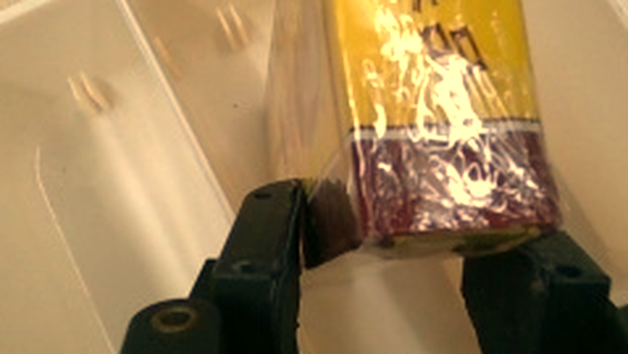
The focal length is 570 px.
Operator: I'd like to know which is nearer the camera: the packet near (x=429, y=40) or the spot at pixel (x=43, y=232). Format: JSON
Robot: {"estimate": "packet near (x=429, y=40)"}
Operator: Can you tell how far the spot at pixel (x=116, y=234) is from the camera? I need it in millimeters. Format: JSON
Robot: {"estimate_mm": 182}
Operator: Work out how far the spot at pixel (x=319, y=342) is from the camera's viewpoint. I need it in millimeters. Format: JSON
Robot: {"estimate_mm": 174}
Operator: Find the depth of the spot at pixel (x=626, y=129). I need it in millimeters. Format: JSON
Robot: {"estimate_mm": 187}
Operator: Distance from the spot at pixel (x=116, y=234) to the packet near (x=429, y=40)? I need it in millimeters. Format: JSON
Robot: {"estimate_mm": 141}
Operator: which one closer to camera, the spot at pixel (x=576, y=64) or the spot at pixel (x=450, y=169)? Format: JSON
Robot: {"estimate": "spot at pixel (x=450, y=169)"}
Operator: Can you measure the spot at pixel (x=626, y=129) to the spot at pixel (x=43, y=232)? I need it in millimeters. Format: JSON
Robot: {"estimate_mm": 194}
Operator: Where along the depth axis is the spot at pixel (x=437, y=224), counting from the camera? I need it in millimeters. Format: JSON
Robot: {"estimate_mm": 64}
